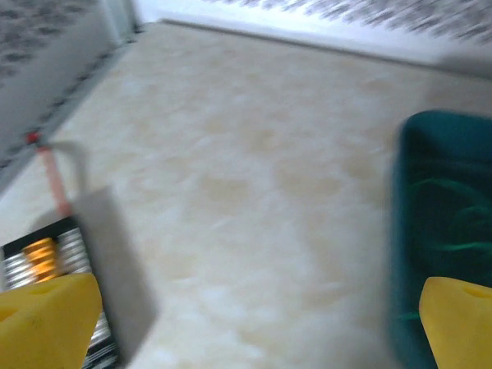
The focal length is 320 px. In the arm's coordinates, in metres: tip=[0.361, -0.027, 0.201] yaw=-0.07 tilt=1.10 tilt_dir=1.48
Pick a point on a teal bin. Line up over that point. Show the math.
Teal bin: pixel (458, 176)
Where the gripper would land: (247, 367)
Error right in the image: about 0.221 m
Error up in the image: about 0.176 m
Image right, in the arm's axes = (cos(yaw), sin(yaw)) = (cos(-0.07), sin(-0.07)) = (0.998, -0.070)
Image up, in the arm's axes = (-sin(yaw), cos(yaw)) = (0.070, 0.998)
Move = error right * image right + error up * image up = 0.221 * (0.998, -0.070) + 0.176 * (0.070, 0.998) = (0.233, 0.160) m
Target = tip + move = (0.361, -0.027) + (0.233, 0.160) = (0.594, 0.133) m
Length of the move = sqrt(0.233^2 + 0.160^2) = 0.283 m
Lined up before moving (within 0.02 m)? 0.283 >= 0.02, so no
